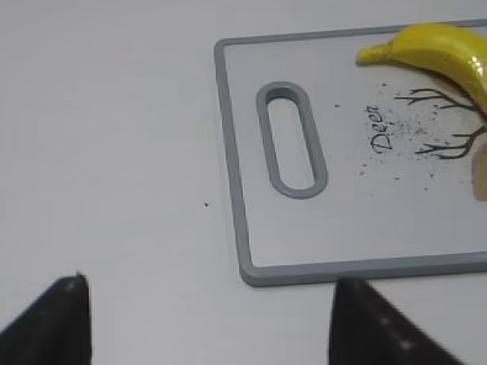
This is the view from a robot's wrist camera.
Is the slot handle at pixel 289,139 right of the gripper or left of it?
right
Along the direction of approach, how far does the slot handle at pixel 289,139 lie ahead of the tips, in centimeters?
31.6 cm
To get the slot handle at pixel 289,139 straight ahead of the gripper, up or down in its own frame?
down
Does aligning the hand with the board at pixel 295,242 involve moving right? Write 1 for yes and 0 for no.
1
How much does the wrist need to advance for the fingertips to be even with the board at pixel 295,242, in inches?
9.4 in
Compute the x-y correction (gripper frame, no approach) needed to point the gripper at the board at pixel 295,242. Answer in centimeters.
right by 5.6 cm, down by 10.9 cm
